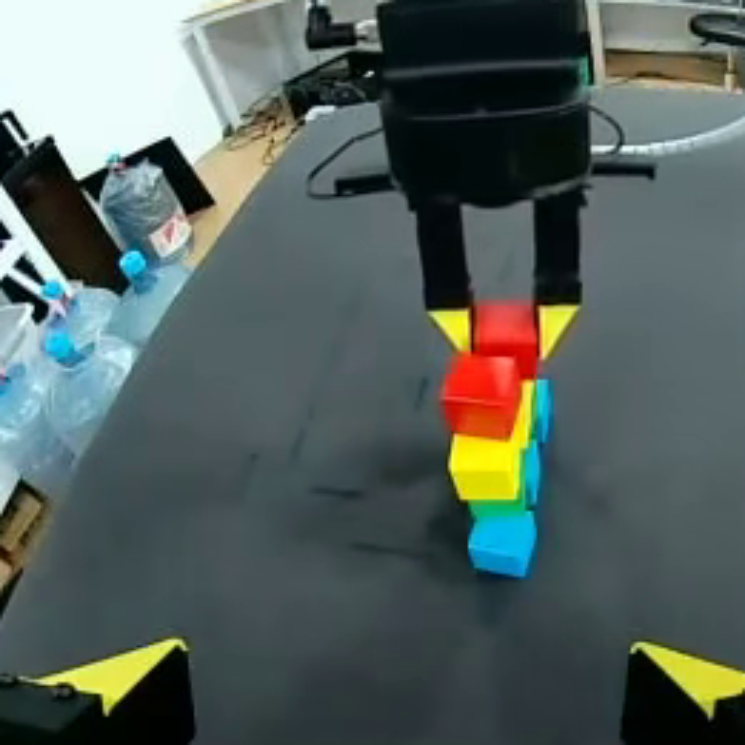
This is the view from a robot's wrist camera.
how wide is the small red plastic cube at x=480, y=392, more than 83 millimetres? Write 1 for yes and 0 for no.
0
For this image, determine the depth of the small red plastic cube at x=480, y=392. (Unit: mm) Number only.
274
